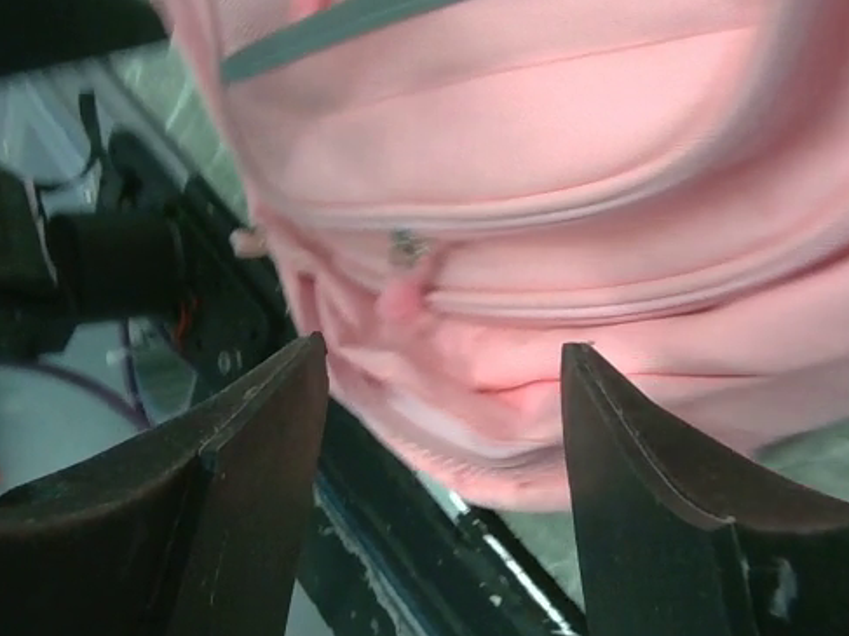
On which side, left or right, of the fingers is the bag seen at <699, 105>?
Easy: right.
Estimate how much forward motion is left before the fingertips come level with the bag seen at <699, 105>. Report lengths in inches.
I'd say 1.2 inches.
